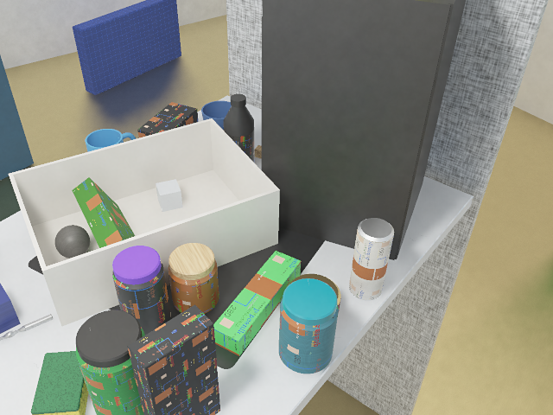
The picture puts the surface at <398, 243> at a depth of 939mm.
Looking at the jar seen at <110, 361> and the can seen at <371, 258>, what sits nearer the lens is the jar.
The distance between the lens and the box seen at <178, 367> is 614mm.
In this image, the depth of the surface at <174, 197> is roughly 1031mm.
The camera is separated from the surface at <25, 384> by 757mm.
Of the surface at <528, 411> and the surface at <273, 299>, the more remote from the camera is the surface at <528, 411>.
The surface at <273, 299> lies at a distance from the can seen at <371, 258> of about 160mm.
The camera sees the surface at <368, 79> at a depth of 781mm.
